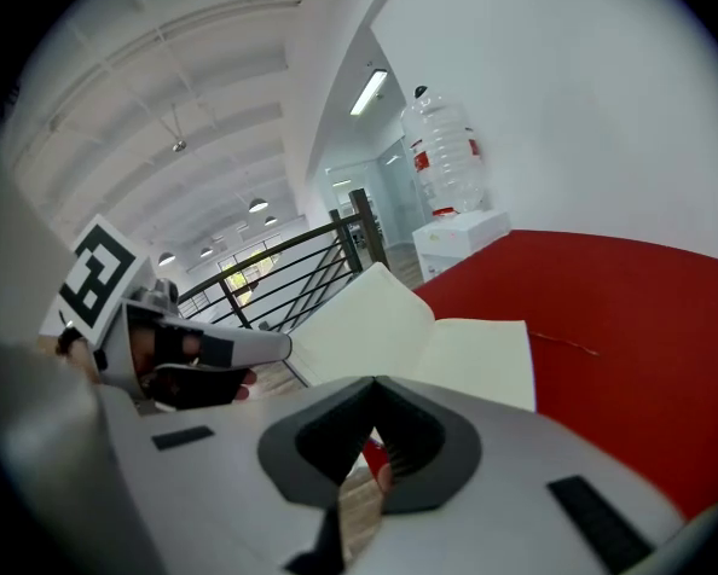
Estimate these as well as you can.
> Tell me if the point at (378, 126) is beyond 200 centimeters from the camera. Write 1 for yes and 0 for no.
1
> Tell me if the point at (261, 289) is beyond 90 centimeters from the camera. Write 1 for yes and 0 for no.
1
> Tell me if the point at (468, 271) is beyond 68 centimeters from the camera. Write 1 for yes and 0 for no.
0
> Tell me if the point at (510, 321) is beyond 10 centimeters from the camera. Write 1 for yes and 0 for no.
1
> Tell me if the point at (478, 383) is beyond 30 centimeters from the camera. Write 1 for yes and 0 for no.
0
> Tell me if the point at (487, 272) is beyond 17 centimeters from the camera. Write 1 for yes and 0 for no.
1
